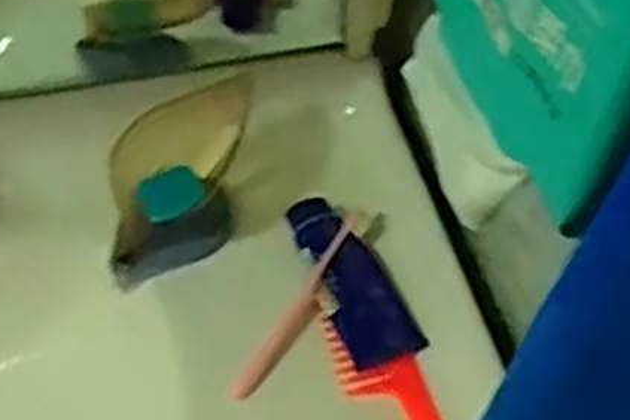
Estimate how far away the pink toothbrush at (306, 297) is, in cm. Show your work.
Edge pixels: (364, 211), (239, 400)
Real size parallel to the image plane: about 17.8 cm
Size in pixels = sqrt((364 - 239)^2 + (400 - 211)^2) = 227 px
Focal length: about 980 px
Depth = focal length * real size / size in pixels = 980 * 17.8 / 227 = 76.8 cm
